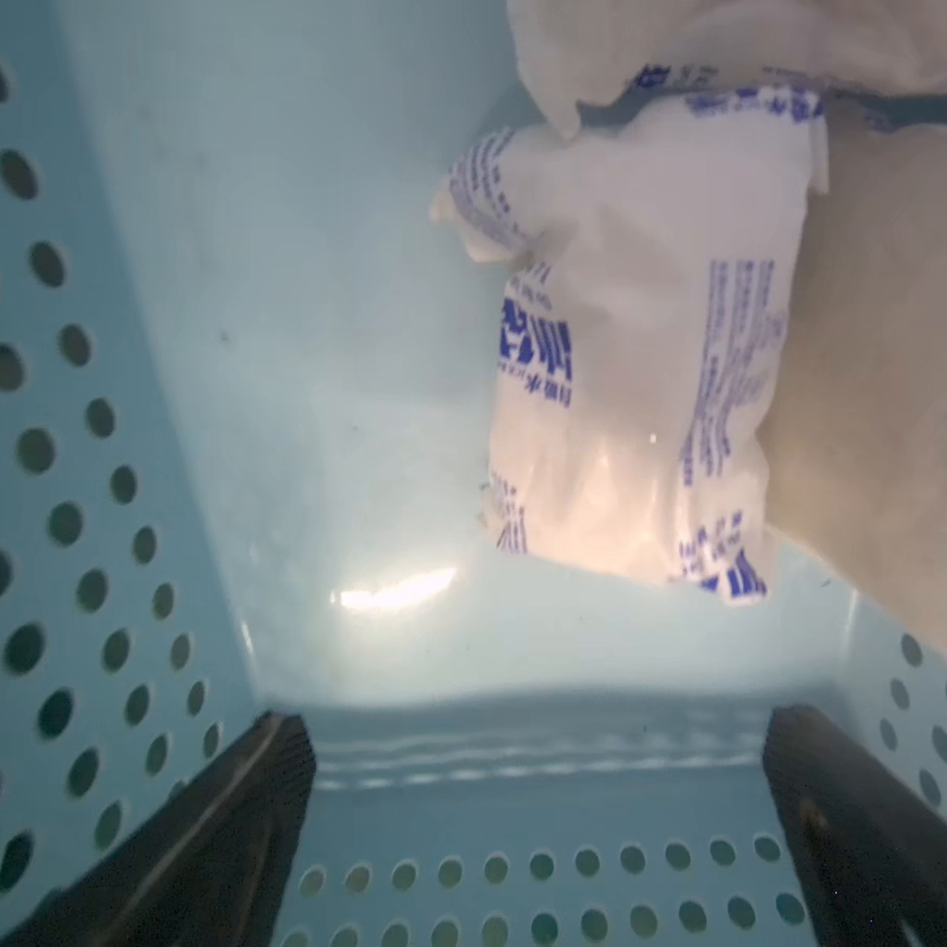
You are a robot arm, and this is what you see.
> How far are the fingers' ends from the light blue basket located at (126, 484)? (Unit: inches) Digits only.
4.3
